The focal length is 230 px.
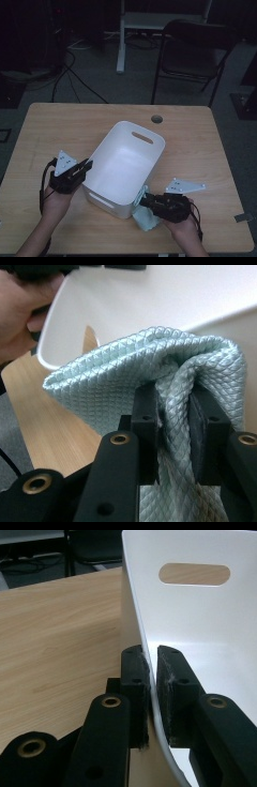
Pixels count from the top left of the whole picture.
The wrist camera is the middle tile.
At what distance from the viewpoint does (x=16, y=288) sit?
8.63 inches

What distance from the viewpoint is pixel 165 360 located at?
9.3 cm

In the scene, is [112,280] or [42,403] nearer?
[112,280]

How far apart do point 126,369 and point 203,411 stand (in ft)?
0.106

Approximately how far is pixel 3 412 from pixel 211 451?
1.640m

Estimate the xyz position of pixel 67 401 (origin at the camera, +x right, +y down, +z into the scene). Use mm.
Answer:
(-24, 3, 95)

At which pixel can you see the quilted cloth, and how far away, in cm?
[156,372], 9.5 cm

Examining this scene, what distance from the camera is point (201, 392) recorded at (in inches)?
3.54

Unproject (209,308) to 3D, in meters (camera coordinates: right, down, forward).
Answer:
(0.091, -0.096, 0.255)

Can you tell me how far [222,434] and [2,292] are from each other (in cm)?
23.0

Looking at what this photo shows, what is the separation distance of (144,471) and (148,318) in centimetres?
21.2

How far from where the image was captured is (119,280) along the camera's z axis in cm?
23.7

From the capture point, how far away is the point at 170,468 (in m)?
0.087

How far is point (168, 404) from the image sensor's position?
9.0cm

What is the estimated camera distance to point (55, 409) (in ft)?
1.091

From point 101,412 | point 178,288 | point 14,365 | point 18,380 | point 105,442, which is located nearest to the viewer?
point 105,442

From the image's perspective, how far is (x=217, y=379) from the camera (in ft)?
0.300

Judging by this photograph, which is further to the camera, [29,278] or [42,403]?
[42,403]
